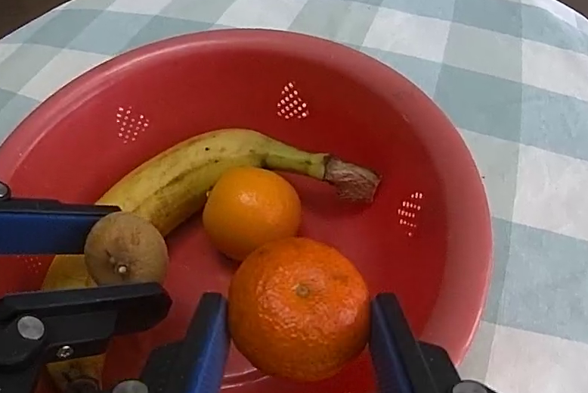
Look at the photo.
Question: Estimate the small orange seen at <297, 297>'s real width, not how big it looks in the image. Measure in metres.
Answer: The small orange seen at <297, 297> has a width of 0.036 metres.

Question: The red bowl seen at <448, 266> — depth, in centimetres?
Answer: The distance between the lens and the red bowl seen at <448, 266> is 13.4 centimetres.

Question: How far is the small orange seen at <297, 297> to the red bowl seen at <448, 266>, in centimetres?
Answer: The distance from the small orange seen at <297, 297> to the red bowl seen at <448, 266> is 5.1 centimetres.

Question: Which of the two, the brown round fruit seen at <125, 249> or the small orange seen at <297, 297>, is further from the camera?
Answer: Of the brown round fruit seen at <125, 249> and the small orange seen at <297, 297>, the more remote from the camera is the brown round fruit.

